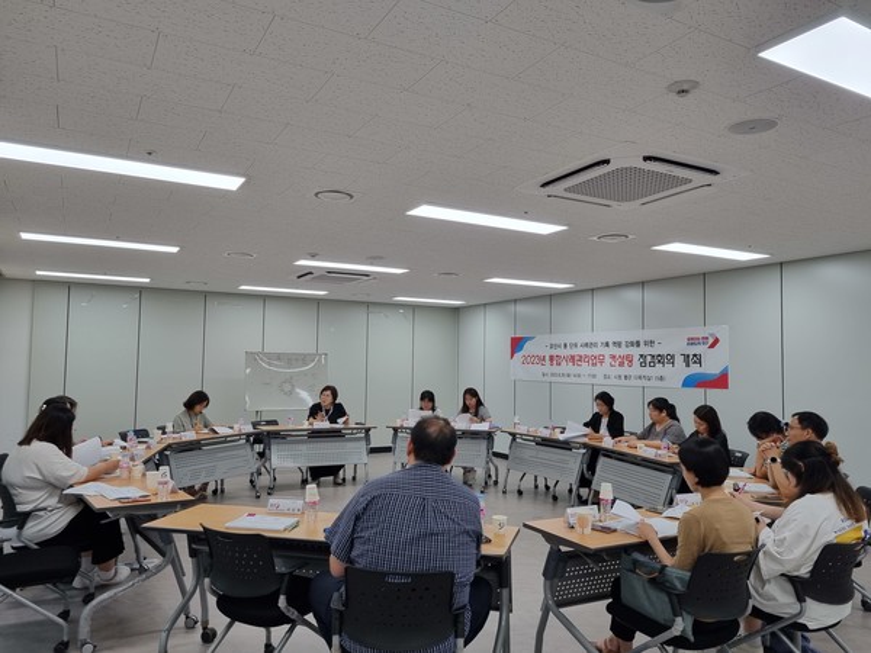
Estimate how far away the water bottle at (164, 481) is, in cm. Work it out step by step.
Endpoints: (164, 466), (164, 499)
Physical size: about 18.7 cm
Size in the image = 499 - 466 = 33 px
Focal length: about 650 px
Distance = focal length * physical size / size in the image = 650 * 18.7 / 33 = 368.3 cm
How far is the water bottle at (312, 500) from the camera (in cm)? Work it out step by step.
Endpoints: (313, 482), (310, 523)
Physical size: about 20.2 cm
Size in the image = sqrt((313 - 310)^2 + (523 - 482)^2) = 41 px
Distance = focal length * physical size / size in the image = 650 * 20.2 / 41 = 320.2 cm
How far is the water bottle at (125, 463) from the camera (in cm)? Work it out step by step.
Endpoints: (125, 451), (124, 478)
Physical size: about 17.8 cm
Size in the image = sqrt((125 - 124)^2 + (478 - 451)^2) = 27 px
Distance = focal length * physical size / size in the image = 650 * 17.8 / 27 = 428.5 cm
